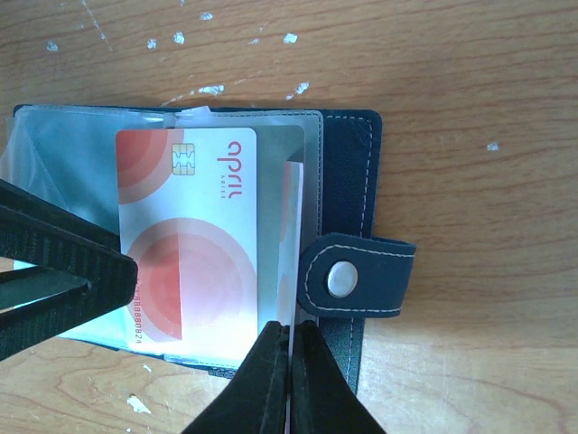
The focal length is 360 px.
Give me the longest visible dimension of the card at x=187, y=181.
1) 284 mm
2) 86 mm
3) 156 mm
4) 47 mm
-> 2
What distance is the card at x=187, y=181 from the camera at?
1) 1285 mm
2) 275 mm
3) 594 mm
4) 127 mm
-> 4
